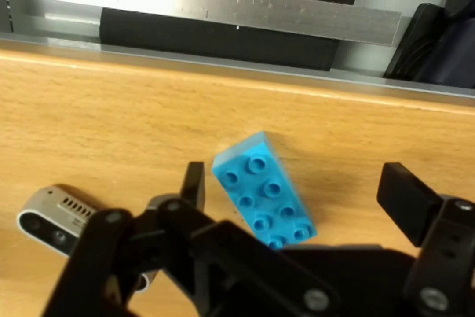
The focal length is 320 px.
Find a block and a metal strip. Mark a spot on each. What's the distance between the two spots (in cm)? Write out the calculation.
Block: pixel (250, 173), depth ≈ 22.6 cm
Metal strip: pixel (371, 29), depth ≈ 29.4 cm
Gap across the image ≈ 17.1 cm
Depth gap = 29.4 - 22.6 = 6.8 cm
Straight-line distance = √(gap across the image² + depth gap²) = √(17.1² + 6.8²) = 18.4 cm
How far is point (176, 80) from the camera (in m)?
0.220
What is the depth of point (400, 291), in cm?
7.9
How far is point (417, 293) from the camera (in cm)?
6.9
